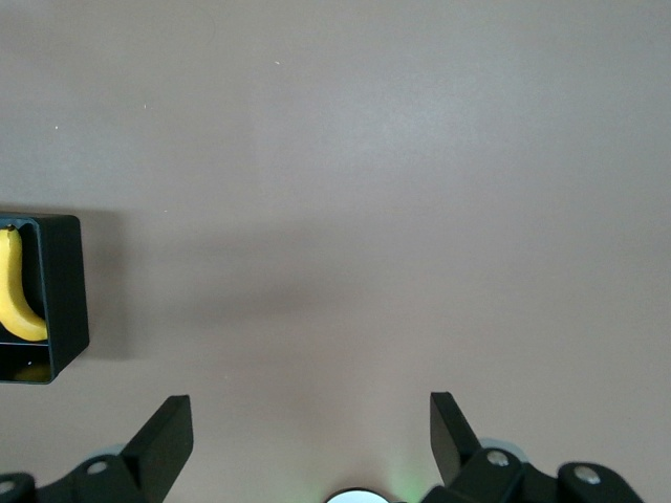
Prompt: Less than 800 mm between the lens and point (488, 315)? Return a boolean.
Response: true

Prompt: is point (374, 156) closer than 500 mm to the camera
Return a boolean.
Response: false

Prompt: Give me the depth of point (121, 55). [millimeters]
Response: 587 mm

